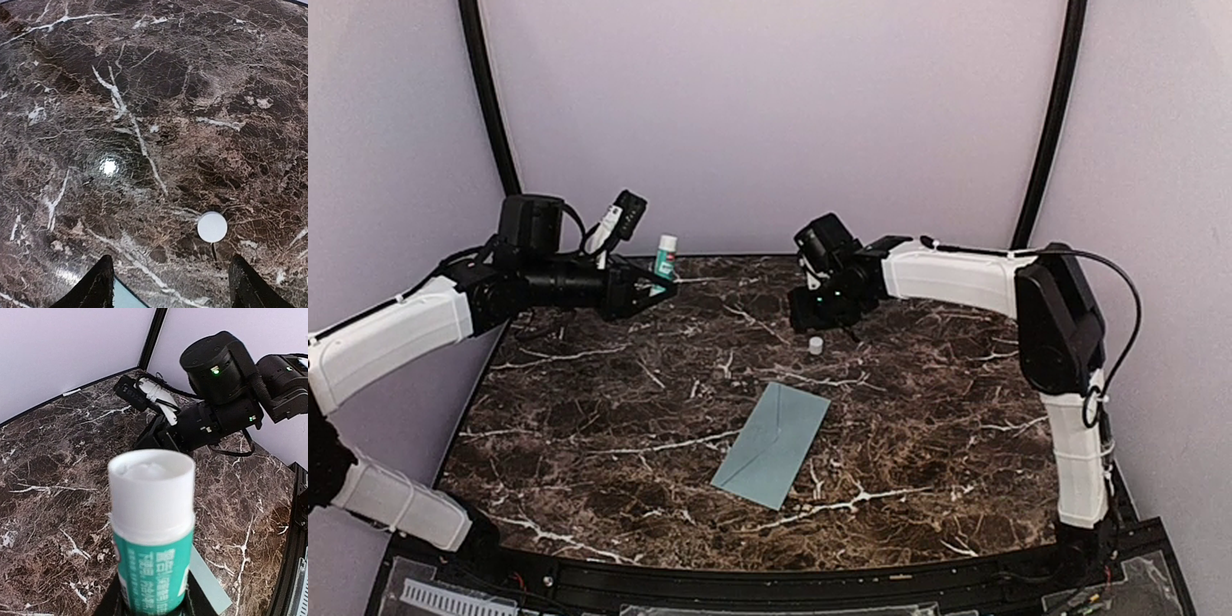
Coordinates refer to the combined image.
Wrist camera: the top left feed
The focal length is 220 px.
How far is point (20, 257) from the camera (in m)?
0.204
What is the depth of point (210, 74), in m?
0.209
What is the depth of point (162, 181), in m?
0.196
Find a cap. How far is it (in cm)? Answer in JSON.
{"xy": [212, 227], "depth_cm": 16.2}
